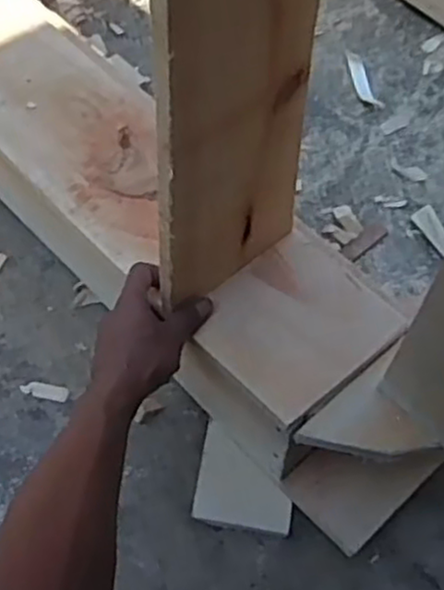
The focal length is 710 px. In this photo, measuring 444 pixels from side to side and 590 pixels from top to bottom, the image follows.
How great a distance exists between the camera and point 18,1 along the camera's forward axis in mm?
844

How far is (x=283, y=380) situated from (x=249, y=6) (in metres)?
0.310

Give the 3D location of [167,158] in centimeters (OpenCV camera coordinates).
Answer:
(-3.5, -8.5, 45.6)

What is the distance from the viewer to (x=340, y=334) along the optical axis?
0.640 m

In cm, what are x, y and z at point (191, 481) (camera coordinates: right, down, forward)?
(-3.2, 19.8, 73.9)

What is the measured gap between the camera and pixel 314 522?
70.9 cm

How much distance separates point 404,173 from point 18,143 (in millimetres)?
499

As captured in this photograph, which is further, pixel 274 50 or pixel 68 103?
pixel 68 103

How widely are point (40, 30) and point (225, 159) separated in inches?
16.52

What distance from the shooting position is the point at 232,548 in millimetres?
711

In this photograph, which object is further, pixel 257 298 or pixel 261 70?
pixel 257 298

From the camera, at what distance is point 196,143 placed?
0.456 meters

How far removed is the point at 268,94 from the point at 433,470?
1.484 ft

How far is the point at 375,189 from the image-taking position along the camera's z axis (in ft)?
3.139

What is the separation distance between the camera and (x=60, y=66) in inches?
30.91

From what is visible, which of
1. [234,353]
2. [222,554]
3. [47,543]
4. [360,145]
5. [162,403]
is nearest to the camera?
[47,543]

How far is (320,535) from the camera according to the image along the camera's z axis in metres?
0.722

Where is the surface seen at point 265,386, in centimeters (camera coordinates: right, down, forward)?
(3.7, 7.9, 60.9)

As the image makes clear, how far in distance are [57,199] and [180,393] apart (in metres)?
0.252

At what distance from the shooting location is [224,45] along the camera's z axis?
0.416 meters

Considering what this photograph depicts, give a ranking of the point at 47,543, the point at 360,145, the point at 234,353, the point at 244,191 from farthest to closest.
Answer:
1. the point at 360,145
2. the point at 234,353
3. the point at 244,191
4. the point at 47,543

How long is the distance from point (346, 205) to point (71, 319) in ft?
1.233

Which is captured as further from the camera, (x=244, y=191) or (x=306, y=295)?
(x=306, y=295)
